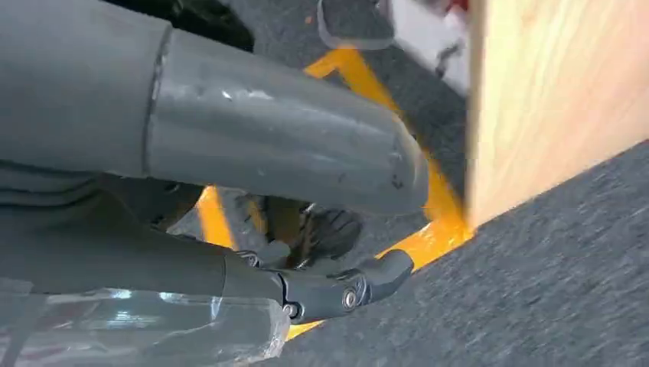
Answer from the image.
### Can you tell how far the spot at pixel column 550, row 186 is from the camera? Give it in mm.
The camera is 561 mm from the spot at pixel column 550, row 186.

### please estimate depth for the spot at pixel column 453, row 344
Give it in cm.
About 54.6 cm.

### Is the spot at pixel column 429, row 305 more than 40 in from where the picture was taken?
No

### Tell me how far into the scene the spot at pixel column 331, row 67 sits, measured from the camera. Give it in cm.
That's 84.5 cm.

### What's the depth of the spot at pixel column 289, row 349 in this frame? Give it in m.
About 0.636 m from the camera.

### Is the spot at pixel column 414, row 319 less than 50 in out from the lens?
Yes

